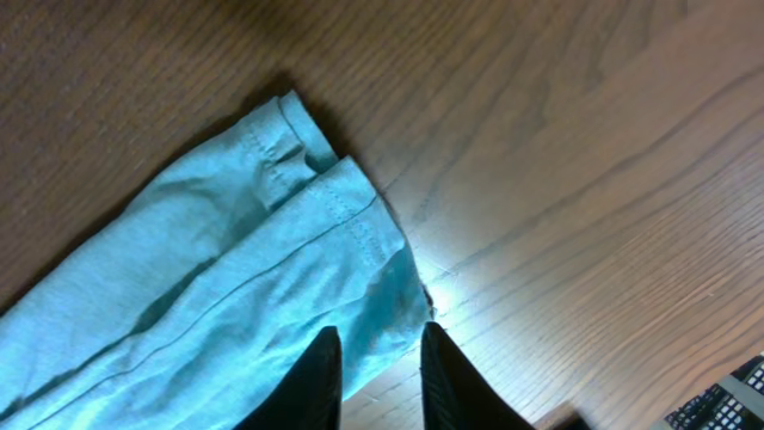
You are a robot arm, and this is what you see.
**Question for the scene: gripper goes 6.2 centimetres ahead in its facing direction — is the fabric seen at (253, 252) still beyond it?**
Yes.

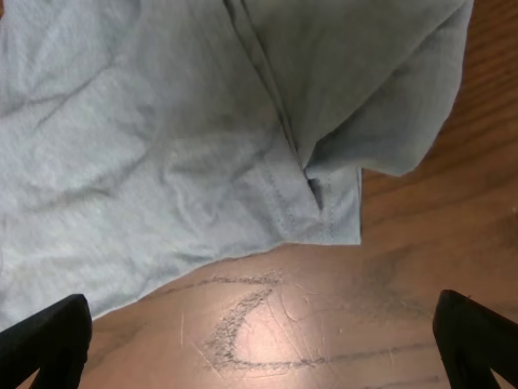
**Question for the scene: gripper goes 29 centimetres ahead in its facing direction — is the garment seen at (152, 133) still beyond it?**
No.

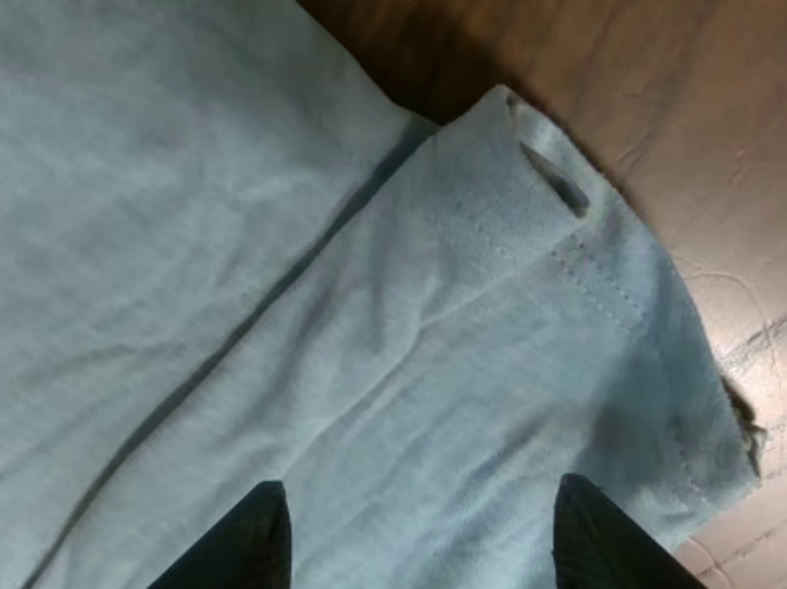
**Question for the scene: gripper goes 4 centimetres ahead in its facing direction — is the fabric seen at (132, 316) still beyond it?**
Yes.

